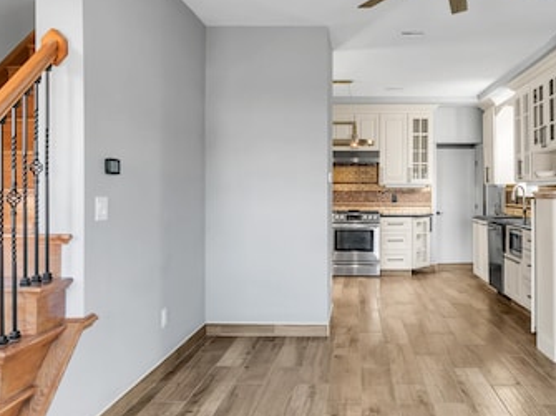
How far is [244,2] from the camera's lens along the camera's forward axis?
12.8ft

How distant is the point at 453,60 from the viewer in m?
5.38

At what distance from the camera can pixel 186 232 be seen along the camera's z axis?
3.99 m

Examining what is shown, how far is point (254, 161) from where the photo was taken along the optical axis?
4380mm

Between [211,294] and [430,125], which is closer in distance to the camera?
[211,294]

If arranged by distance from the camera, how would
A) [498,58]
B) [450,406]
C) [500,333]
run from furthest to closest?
[498,58] → [500,333] → [450,406]

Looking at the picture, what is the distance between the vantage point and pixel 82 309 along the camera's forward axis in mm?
2512

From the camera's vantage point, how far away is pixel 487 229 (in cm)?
639

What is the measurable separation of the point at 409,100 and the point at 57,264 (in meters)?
6.11

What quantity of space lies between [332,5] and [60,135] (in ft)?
7.31

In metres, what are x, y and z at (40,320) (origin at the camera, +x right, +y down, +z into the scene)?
(-0.93, 0.45, 2.25)

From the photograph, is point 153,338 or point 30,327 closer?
point 30,327

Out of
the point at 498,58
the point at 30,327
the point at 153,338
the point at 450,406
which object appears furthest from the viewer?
the point at 498,58

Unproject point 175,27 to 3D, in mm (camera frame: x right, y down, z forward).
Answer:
(-677, -1228, 3759)

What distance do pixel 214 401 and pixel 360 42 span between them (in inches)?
133

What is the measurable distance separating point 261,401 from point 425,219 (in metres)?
5.36

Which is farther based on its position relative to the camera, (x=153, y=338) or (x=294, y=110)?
(x=294, y=110)

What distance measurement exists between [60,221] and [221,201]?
1.97 m

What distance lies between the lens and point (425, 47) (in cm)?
495

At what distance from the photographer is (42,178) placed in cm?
253

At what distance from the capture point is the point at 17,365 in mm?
2080

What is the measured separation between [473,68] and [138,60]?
399cm

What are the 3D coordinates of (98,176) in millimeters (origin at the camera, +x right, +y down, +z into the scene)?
(-841, -148, 2678)
